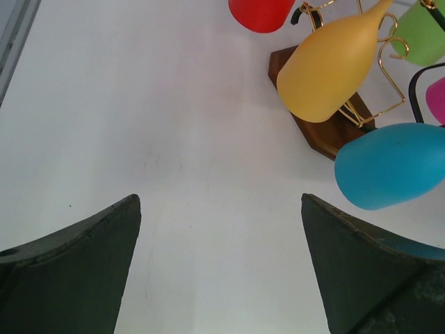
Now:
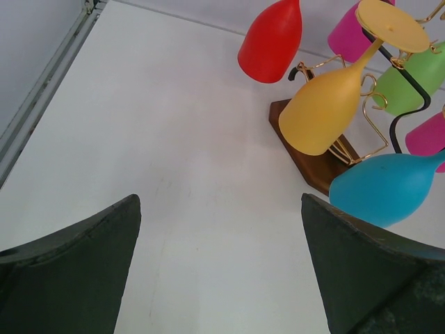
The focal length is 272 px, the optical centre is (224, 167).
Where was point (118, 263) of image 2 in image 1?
on the gripper
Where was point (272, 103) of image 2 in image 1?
[272, 53]
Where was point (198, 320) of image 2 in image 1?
[195, 297]
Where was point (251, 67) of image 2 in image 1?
[244, 14]
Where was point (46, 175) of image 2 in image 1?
[22, 154]
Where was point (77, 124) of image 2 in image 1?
[51, 94]
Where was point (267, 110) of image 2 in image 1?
[266, 61]
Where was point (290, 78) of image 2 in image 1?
[293, 22]
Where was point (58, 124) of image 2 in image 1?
[29, 95]
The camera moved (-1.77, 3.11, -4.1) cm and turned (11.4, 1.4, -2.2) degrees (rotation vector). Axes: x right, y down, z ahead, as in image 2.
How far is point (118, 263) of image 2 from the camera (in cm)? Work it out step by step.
Same point in image 1: it moves with the camera, so can't triangulate
Depth by eye ≈ 11.7 cm
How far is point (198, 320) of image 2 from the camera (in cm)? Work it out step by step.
Same point in image 1: (195, 297)
Lens distortion: small
Without the rotation = (195, 297) rotated by (-11.4, -1.4, 2.2) degrees = (177, 371)
Disparity in y = 371 − 320 = 51 px
Pixels from centre = 371 − 167 = 204 px
Depth = (focal length × move down − pixels from centre × move ahead) / disparity = (272 × 3.11 − 204 × (-4.1)) / 51 = (845.92 − (-836.4)) / 51 = 1682.32 / 51 = 33.0 cm
